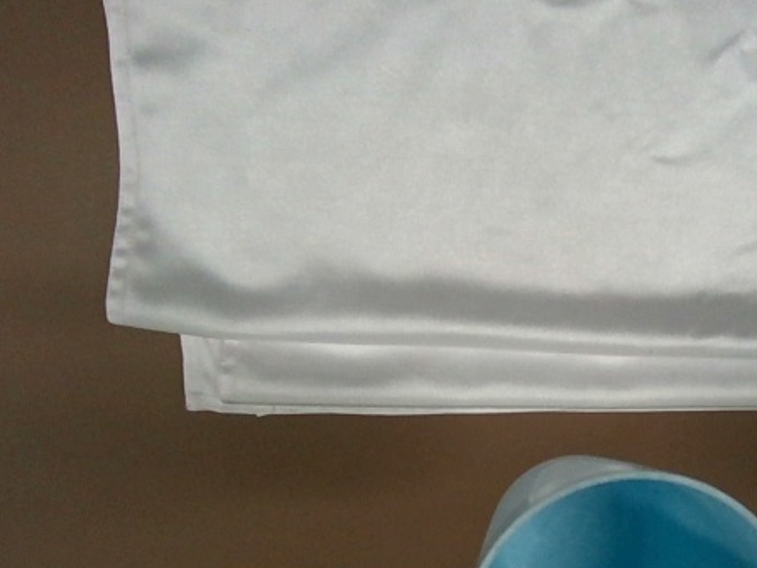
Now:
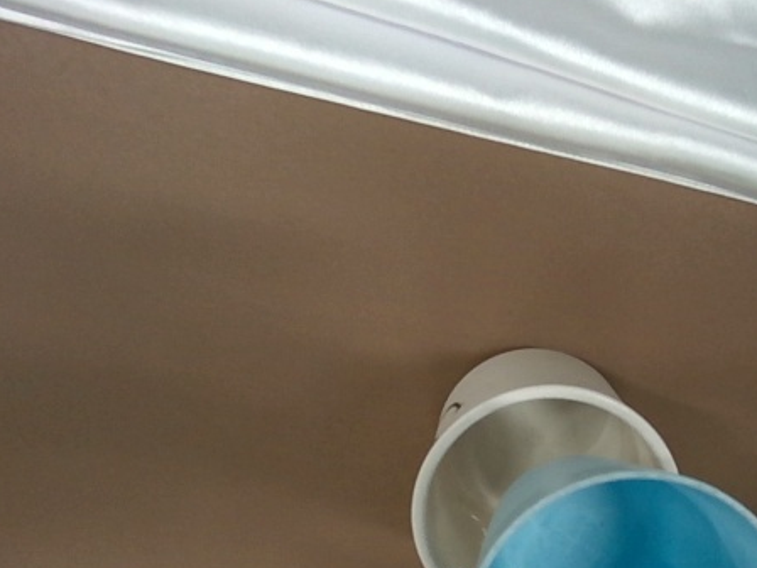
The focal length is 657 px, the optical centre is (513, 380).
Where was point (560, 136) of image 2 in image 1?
out of view
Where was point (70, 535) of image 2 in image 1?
out of view
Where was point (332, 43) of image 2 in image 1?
[735, 379]
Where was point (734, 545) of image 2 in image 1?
moved
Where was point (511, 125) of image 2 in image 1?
out of view
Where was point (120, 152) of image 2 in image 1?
hidden
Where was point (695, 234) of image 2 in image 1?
out of view
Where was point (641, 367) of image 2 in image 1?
out of view
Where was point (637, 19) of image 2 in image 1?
out of view
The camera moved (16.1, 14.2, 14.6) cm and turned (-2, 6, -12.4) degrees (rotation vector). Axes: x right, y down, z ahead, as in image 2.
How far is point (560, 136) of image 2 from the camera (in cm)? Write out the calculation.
Match in image 1: out of view, so can't triangulate
Estimated depth ≈ 26.7 cm
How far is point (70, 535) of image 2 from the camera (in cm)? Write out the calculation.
Match in image 1: out of view, so can't triangulate
Estimated depth ≈ 31.1 cm
